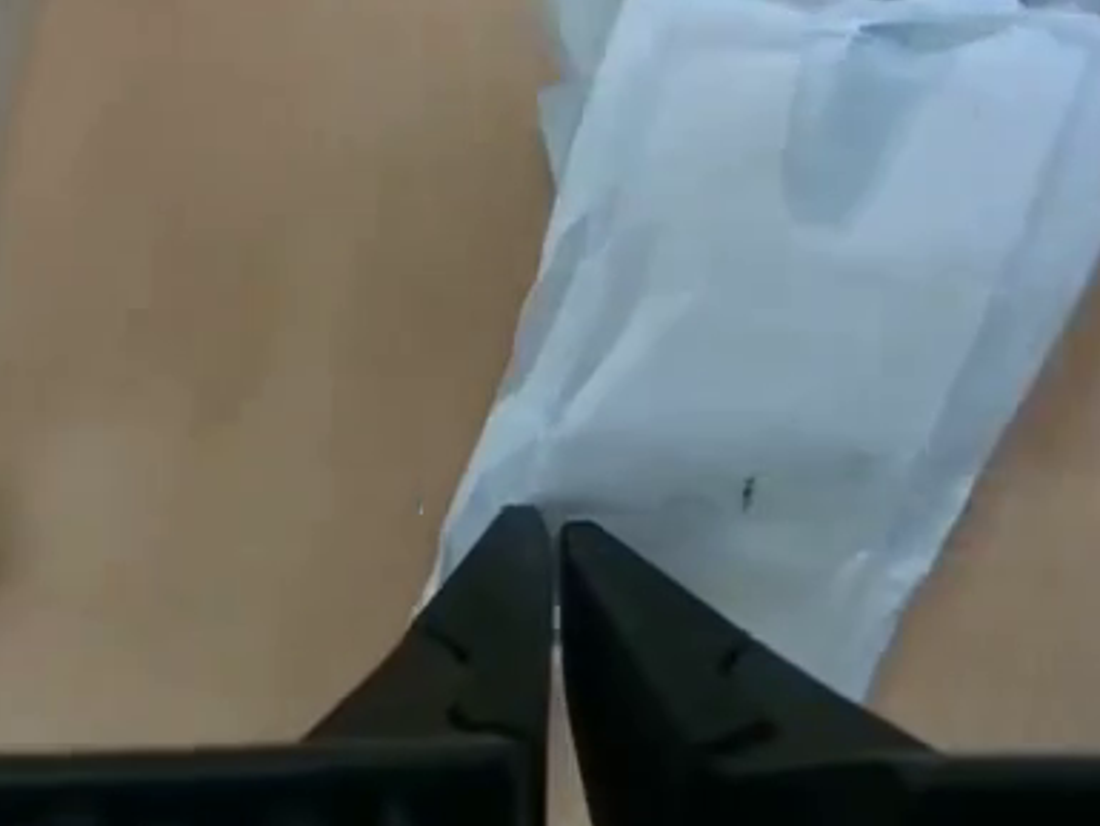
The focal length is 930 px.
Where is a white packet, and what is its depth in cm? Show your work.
Location: (810, 304)
Opposite edges: (555, 224), (1026, 384)
Apparent size = sqrt((1026 - 555)^2 + (384 - 224)^2) = 497 px
True size ≈ 5.5 cm
Distance = focal length * true size / apparent size = 930 * 5.5 / 497 = 10.3 cm
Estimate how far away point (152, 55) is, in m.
0.111
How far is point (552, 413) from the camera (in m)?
0.105
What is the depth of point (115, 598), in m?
0.122
